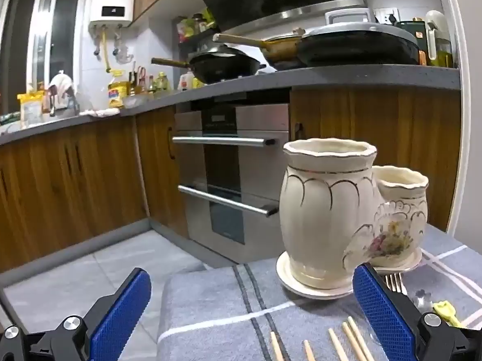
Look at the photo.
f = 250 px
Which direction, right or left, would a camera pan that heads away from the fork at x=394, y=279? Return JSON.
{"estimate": "left"}
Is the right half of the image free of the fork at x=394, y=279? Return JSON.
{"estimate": "no"}
